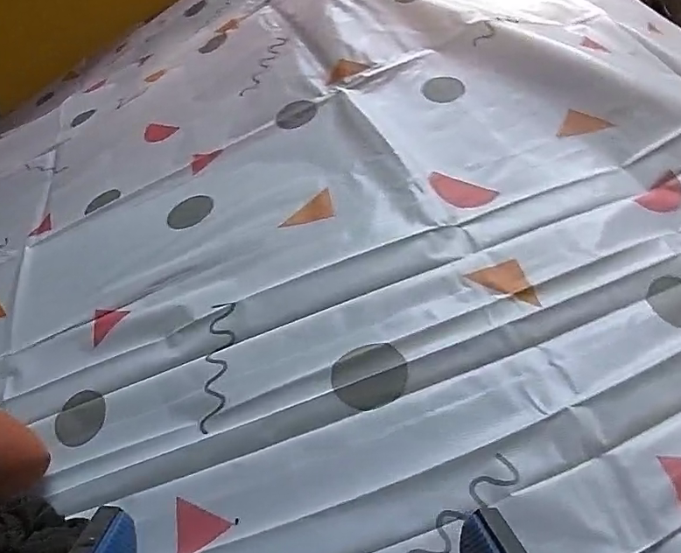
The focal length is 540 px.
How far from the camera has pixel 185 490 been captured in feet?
0.631

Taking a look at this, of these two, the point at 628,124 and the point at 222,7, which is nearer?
the point at 628,124

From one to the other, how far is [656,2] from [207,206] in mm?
869

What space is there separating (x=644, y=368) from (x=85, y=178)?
0.404 metres

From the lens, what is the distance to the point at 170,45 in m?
0.538

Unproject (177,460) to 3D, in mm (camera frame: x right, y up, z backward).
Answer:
(-66, -74, -203)

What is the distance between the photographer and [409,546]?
16.2 centimetres

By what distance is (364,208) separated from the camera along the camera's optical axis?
281 millimetres

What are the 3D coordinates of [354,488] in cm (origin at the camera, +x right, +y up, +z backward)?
(0.6, -7.5, -18.1)

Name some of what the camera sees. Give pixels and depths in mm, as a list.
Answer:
- patterned cloth (476, 319): 219 mm

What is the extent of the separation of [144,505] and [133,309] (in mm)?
114

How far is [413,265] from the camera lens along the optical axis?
0.247 metres

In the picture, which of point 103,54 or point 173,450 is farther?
point 103,54

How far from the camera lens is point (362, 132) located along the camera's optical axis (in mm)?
324

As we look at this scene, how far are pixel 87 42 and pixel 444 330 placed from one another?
765 millimetres

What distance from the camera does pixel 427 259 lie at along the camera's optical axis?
24.8 centimetres

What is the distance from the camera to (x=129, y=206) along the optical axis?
1.130ft
